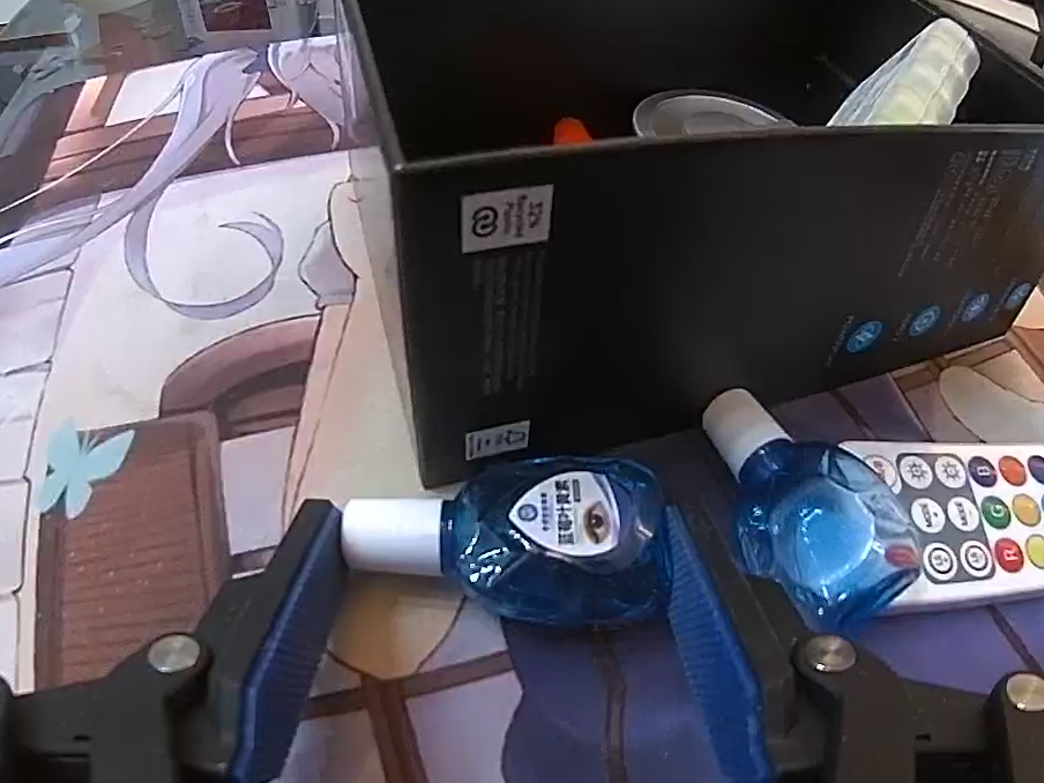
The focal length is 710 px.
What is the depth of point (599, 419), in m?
0.14
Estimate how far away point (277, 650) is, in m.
0.08
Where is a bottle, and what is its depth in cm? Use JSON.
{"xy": [557, 546], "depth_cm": 11.0}
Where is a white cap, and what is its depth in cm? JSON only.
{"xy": [389, 535], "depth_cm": 11.5}
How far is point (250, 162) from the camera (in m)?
0.22
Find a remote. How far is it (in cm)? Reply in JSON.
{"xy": [1007, 523], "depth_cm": 12.4}
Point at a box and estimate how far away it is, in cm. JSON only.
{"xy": [684, 258], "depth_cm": 11.1}
